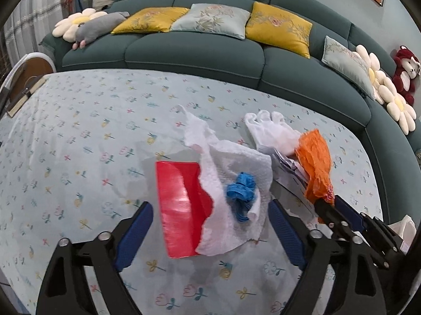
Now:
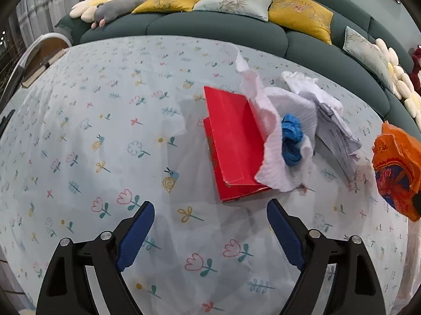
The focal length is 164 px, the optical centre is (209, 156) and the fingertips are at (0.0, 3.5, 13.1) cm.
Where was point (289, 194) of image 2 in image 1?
[239, 247]
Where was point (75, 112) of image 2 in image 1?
[55, 163]
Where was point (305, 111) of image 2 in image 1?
[260, 167]
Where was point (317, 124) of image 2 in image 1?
[272, 180]
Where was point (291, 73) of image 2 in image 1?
[254, 114]
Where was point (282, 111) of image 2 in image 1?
[237, 169]
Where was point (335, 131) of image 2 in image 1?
[298, 180]
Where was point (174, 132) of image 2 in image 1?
[139, 194]
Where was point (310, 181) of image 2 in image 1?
[262, 233]
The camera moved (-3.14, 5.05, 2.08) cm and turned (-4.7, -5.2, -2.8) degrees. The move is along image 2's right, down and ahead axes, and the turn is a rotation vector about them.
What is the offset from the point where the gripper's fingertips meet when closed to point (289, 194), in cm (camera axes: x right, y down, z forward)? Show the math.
Match in image 1: (239, 247)
Lens distortion: too large to triangulate
Depth ≈ 13.6 cm
Right of the camera ≈ 7.3 cm
Down from the camera ≈ 3.5 cm
From the fingertips = (right, down, depth) − fingertips = (7.3, 3.5, 13.6) − (0.0, 3.5, 13.1) = (7.3, 0.0, 0.5) cm
If I closed now, would that point be between the fingertips? no
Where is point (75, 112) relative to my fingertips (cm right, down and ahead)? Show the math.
Match in image 1: (55, 163)
Lens distortion: too large to triangulate
Depth ≈ 17.5 cm
Right of the camera ≈ -19.7 cm
Down from the camera ≈ -6.5 cm
From the fingertips = (right, down, depth) − fingertips = (-19.7, -6.5, 17.5) − (0.0, 3.5, 13.1) = (-19.7, -10.0, 4.4) cm
If I closed now, would that point be between the fingertips? no
